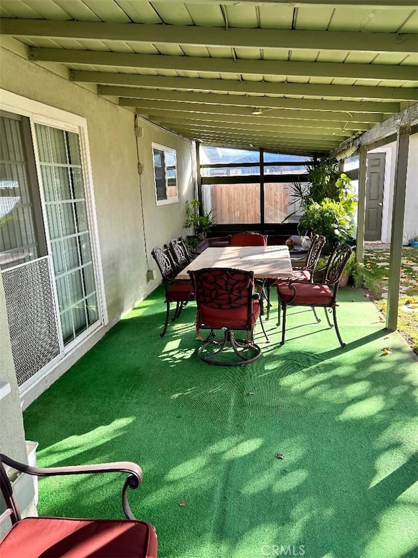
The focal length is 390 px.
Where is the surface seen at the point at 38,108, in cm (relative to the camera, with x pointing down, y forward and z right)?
(-131, 304, -131)

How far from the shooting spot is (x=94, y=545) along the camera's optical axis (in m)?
1.28

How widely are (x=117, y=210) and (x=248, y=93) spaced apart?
1965mm

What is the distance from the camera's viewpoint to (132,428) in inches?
103

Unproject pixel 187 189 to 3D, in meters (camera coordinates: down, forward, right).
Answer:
(-1.96, 8.62, -0.46)

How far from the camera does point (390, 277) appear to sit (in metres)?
3.98

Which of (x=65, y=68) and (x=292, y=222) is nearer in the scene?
(x=65, y=68)

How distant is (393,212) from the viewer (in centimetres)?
388

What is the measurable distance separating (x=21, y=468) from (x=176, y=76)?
132 inches

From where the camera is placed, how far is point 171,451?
2.37 m

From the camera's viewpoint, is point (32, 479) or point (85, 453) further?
point (85, 453)

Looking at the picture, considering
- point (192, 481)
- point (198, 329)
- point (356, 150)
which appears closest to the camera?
point (192, 481)

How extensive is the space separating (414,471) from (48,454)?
6.87 ft

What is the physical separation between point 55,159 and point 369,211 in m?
8.26

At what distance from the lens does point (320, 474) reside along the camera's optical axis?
6.95 feet

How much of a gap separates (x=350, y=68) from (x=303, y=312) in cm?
277

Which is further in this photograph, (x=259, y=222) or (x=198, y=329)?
(x=259, y=222)

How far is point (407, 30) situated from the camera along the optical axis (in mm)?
2145

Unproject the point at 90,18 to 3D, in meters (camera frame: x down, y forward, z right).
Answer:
(-1.59, 2.41, -0.72)

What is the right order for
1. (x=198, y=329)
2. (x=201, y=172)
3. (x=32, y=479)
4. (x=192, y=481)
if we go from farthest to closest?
(x=201, y=172) > (x=198, y=329) > (x=192, y=481) > (x=32, y=479)

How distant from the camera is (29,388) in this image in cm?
293

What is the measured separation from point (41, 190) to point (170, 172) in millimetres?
4321

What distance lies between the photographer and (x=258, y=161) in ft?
30.9
